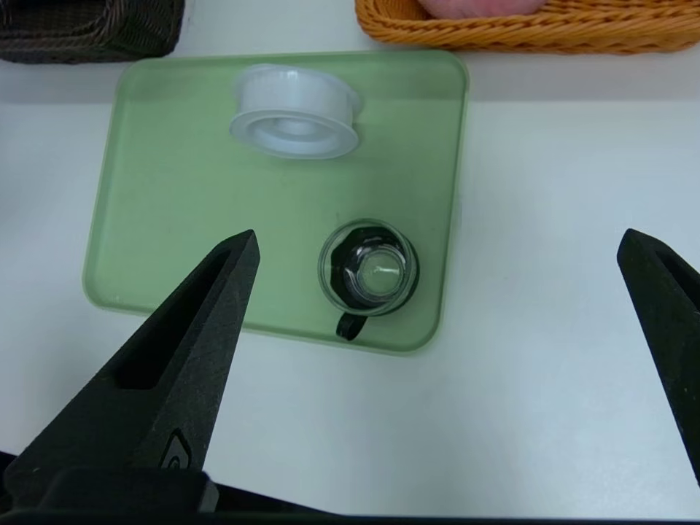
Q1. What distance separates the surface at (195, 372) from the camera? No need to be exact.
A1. 86 mm.

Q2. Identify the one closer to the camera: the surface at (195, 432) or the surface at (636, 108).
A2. The surface at (195, 432).

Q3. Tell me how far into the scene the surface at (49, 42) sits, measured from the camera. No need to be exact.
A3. 457 mm.

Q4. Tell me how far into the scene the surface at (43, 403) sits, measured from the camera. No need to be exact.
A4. 533 mm.

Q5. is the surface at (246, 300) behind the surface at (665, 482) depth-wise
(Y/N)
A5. N.

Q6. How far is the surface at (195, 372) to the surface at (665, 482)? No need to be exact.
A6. 372 mm.

